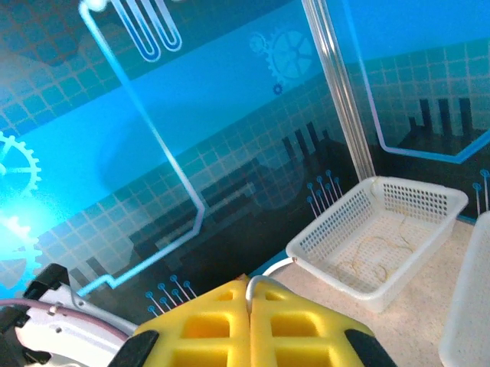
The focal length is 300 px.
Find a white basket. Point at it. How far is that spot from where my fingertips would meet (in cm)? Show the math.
Where the fingertips would meet: pixel (250, 297), depth ≈ 9.3 cm
White basket: pixel (371, 241), depth ≈ 76.1 cm
Ahead = object depth - fingertip depth = 76.1 - 9.3 = 66.8 cm
Right of the fingertips ≈ 31.9 cm
Down from the fingertips ≈ 10.5 cm
Straight-line distance = sqrt(ahead^2 + right^2 + down^2) = sqrt(66.8^2 + 31.9^2 + 10.5^2) = 74.8 cm
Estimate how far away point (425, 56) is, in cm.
60.7
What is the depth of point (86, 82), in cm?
60.9
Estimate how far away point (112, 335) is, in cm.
32.9
